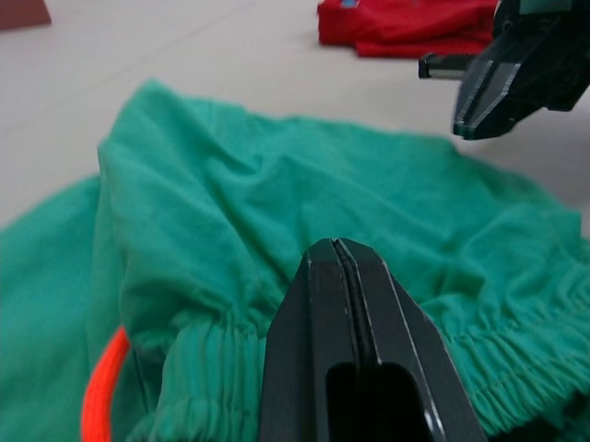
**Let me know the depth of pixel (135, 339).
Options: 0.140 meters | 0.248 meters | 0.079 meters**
0.079 meters

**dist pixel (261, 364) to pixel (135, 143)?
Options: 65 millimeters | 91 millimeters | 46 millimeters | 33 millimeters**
91 millimeters

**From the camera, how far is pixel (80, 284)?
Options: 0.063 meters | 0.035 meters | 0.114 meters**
0.114 meters

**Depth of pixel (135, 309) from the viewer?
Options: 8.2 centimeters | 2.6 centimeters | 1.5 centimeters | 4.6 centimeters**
8.2 centimeters

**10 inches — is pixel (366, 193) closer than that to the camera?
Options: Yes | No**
Yes

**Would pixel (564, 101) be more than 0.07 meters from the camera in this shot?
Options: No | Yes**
Yes

